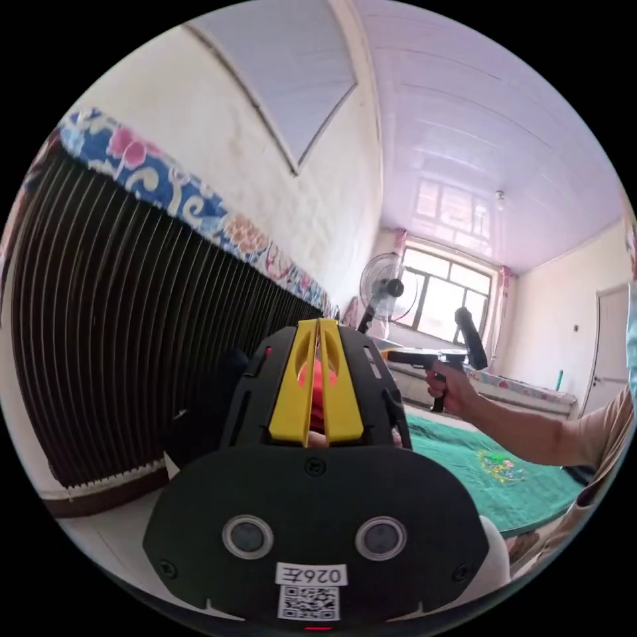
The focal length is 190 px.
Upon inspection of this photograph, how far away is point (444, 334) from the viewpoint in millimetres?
4211
